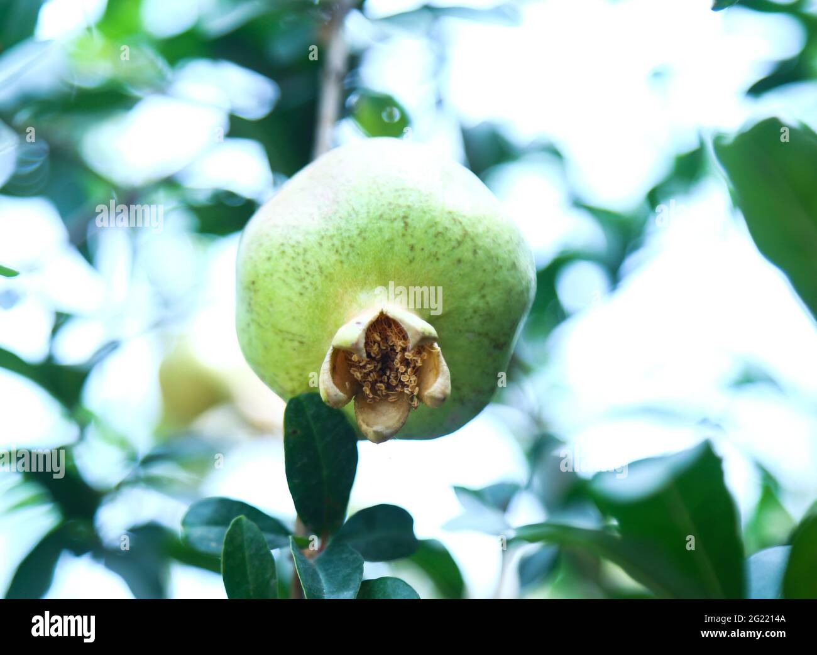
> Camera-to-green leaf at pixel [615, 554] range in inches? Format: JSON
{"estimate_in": 11.7}
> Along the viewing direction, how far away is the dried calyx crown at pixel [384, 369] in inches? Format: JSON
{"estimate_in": 11.7}
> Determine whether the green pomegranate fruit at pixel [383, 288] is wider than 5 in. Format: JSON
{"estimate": false}
